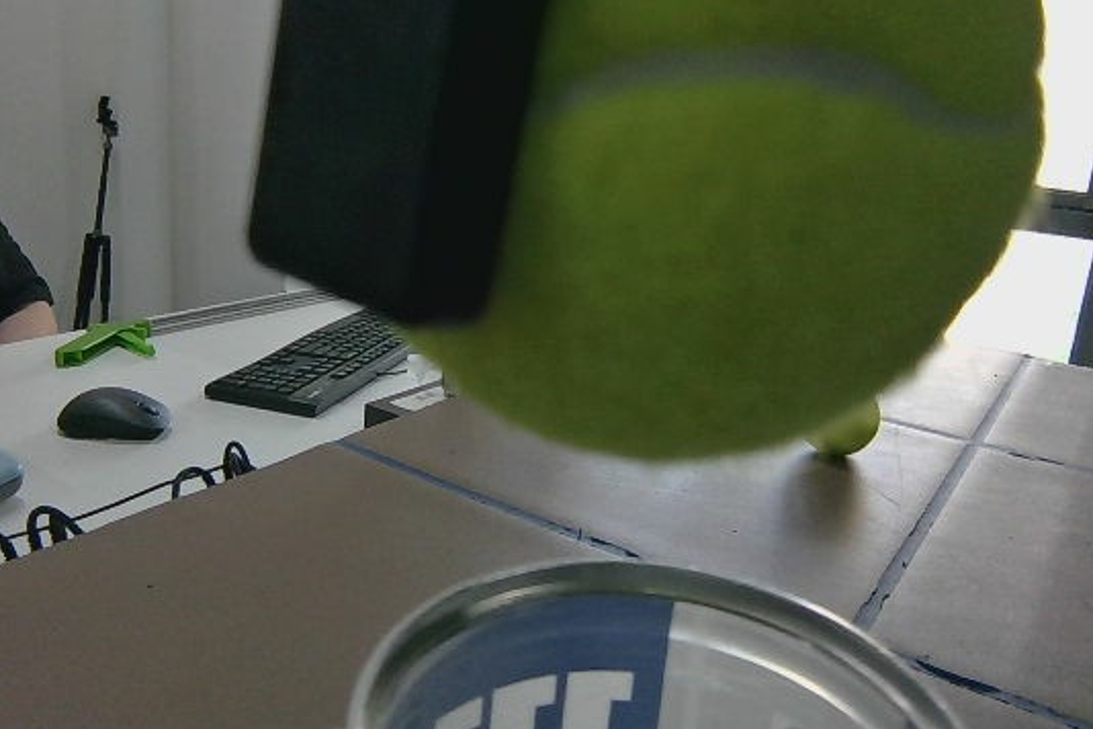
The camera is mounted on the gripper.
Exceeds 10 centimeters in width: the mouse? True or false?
false
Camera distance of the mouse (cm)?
about 95.9 centimeters
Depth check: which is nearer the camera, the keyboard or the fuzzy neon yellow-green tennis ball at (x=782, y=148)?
the fuzzy neon yellow-green tennis ball
